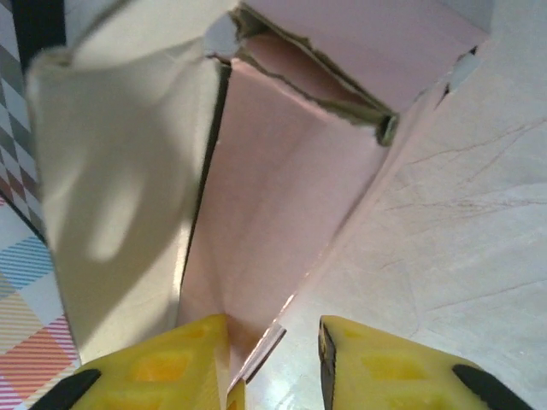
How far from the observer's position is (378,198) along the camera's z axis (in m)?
0.195

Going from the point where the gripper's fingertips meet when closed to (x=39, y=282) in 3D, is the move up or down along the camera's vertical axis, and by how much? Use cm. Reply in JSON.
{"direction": "down", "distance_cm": 11.8}

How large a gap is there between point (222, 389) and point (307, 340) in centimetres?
22.7

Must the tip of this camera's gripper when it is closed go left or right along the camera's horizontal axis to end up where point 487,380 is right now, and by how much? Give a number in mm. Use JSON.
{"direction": "right", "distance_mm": 37}

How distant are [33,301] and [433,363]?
2.555 ft

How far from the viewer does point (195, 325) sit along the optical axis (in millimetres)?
84

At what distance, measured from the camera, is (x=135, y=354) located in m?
0.070

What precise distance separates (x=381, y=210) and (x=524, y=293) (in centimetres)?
8.2

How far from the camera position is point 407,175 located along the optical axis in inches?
7.05

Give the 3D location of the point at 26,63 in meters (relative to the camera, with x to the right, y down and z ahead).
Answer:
(-0.211, -0.124, 0.289)

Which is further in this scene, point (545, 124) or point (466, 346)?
point (466, 346)

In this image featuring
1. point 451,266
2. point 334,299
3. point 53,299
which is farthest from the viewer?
point 53,299

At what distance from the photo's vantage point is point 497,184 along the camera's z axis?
156mm

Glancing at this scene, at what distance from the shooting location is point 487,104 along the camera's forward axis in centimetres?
14.5

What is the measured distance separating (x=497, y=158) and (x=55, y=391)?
178 mm

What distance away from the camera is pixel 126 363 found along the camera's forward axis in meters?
0.067

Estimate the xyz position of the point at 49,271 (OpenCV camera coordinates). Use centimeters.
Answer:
(-45.4, 13.4, 68.6)

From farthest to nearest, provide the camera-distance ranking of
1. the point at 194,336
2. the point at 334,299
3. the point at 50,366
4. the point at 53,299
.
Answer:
the point at 53,299
the point at 50,366
the point at 334,299
the point at 194,336

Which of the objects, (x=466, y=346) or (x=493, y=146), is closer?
(x=493, y=146)

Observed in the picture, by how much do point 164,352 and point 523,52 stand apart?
0.164 meters

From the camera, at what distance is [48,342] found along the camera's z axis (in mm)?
630

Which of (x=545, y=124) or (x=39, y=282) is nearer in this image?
(x=545, y=124)

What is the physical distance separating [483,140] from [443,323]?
11.8 centimetres

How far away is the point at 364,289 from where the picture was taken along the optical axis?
232 millimetres

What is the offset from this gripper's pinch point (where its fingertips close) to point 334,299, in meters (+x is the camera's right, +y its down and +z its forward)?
(0.048, 0.035, 0.161)

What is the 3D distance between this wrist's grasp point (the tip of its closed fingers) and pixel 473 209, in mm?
130

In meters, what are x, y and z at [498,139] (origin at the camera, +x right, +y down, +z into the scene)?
(0.102, -0.030, 0.148)
